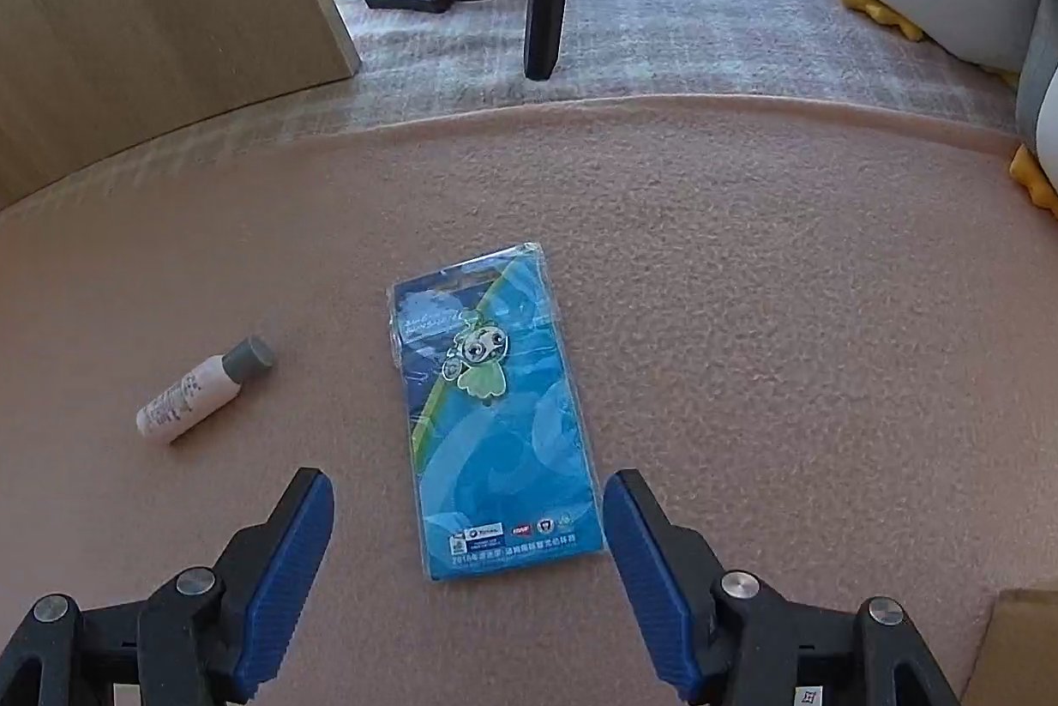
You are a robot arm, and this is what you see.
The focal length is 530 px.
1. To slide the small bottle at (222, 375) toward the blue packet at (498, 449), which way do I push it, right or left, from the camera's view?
Right
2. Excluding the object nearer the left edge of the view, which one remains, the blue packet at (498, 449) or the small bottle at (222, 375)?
The blue packet
